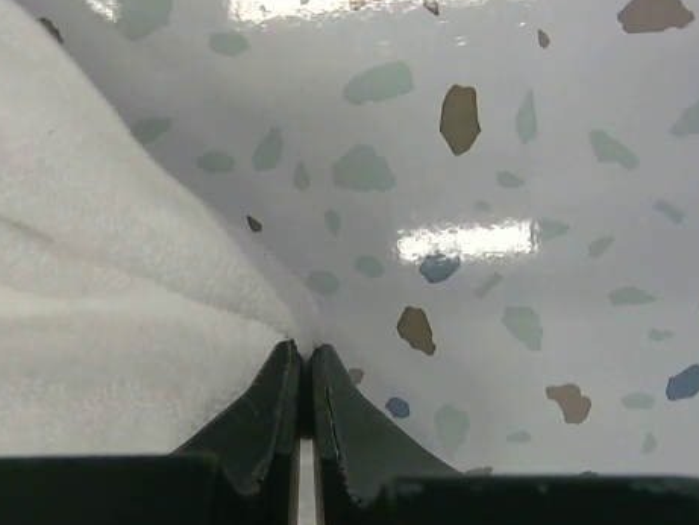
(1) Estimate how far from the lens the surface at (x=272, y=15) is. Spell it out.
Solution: One hundred seventy-seven millimetres
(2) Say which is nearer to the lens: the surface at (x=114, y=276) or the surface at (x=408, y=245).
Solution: The surface at (x=114, y=276)
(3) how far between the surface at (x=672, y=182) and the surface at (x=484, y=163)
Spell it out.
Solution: Sixty millimetres
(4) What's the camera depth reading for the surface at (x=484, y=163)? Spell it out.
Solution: One hundred ninety-one millimetres
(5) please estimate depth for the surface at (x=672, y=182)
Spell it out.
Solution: One hundred ninety-five millimetres
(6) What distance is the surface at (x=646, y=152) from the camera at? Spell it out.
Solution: One hundred ninety-two millimetres
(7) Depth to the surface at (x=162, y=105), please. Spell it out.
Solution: One hundred eighty-four millimetres
